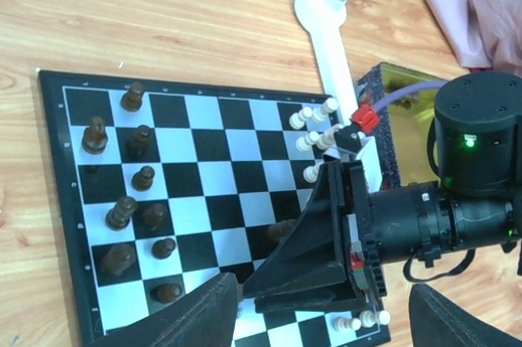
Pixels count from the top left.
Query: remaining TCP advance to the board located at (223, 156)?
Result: 22.9 centimeters
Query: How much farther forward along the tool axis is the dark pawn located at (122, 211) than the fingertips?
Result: 12.4 centimeters
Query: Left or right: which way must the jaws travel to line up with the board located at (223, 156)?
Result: left
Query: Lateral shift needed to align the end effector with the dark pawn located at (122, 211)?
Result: left by 14.3 centimeters
